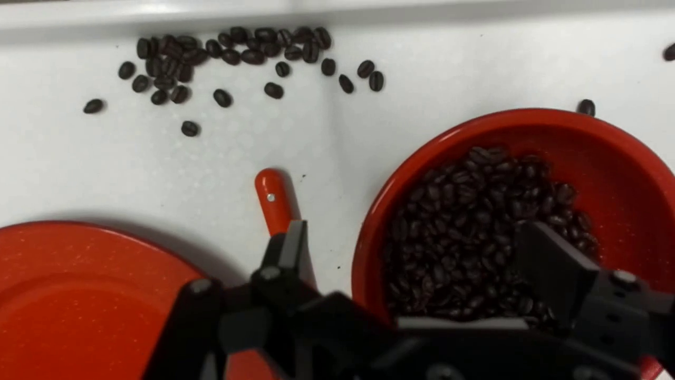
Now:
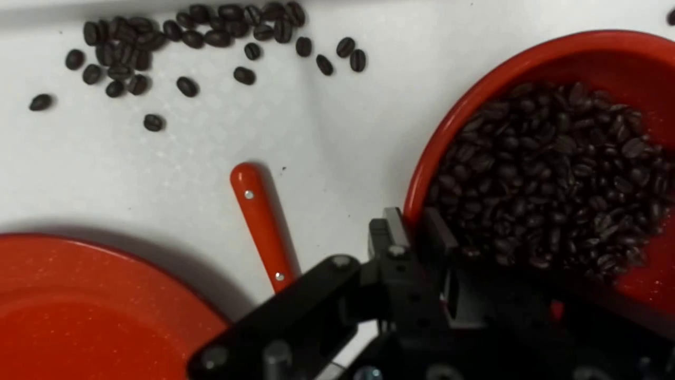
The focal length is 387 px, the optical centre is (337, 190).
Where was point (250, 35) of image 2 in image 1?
[281, 55]
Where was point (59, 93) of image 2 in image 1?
[110, 99]
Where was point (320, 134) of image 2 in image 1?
[338, 146]
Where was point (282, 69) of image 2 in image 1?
[307, 86]
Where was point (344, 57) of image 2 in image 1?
[364, 77]
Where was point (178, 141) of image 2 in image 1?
[210, 146]
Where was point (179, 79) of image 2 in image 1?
[216, 91]
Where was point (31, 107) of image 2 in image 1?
[85, 110]
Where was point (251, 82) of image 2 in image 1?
[279, 96]
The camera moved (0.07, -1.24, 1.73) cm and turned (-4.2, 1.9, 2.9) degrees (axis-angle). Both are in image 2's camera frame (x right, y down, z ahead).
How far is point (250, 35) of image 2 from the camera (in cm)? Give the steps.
Same point in image 1: (281, 55)
Lens distortion: small
With the camera's turn undone = (281, 55) rotated by (4.2, -1.9, -2.9) degrees = (258, 25)
Disparity in y = 25 - 35 = -10 px
Pixels from centre = 25 - 190 = -165 px
Depth = (focal length * move down - pixels from centre * move ahead) / disparity = (387 * (-1.24) - (-165) * 1.73) / (-10) = (-479.88 - (-285.45)) / (-10) = -194.43 / (-10) = 19.4 cm
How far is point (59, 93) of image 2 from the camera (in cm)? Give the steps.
Same point in image 1: (110, 99)
Lens distortion: small
With the camera's turn undone = (110, 99) rotated by (4.2, -1.9, -2.9) degrees = (82, 79)
Disparity in x = 82 - 59 = 23 px
Pixels from centre = 82 - 337 = -255 px
Depth = (focal length * move right - pixels from centre * move ahead) / disparity = (387 * 0.07 - (-255) * 1.73) / 23 = (27.09 - (-441.15)) / 23 = 468.24 / 23 = 20.4 cm
